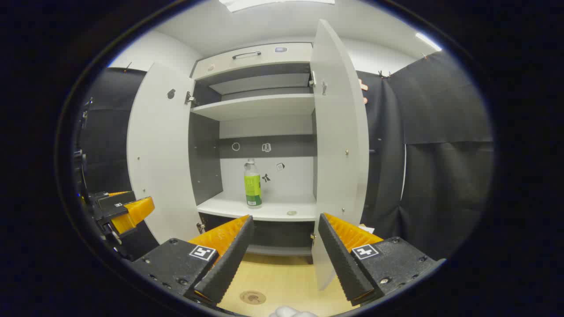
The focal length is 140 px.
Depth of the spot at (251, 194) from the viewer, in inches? approximately 8.1 inches
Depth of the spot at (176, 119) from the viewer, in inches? approximately 6.2 inches
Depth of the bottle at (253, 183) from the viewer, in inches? approximately 8.2 inches
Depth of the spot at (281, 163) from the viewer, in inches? approximately 11.0 inches
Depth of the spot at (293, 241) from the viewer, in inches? approximately 9.0 inches
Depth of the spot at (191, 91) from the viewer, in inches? approximately 7.0 inches
